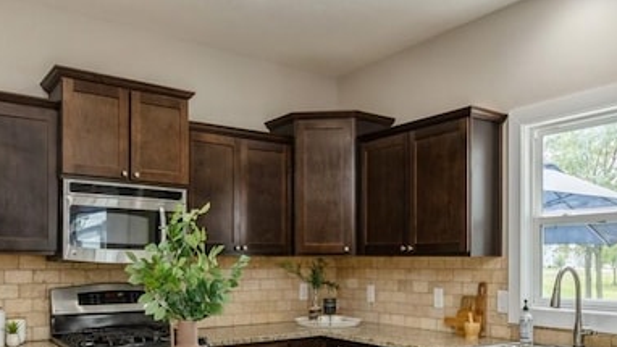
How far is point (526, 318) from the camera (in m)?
3.338
